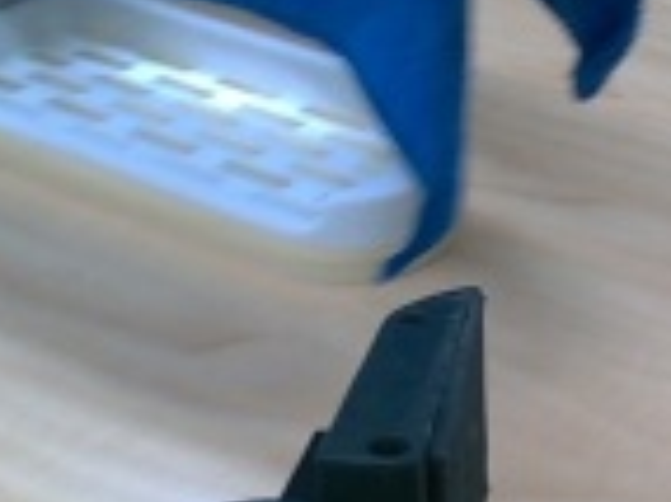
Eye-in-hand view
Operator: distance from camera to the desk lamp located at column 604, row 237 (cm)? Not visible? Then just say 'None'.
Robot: None
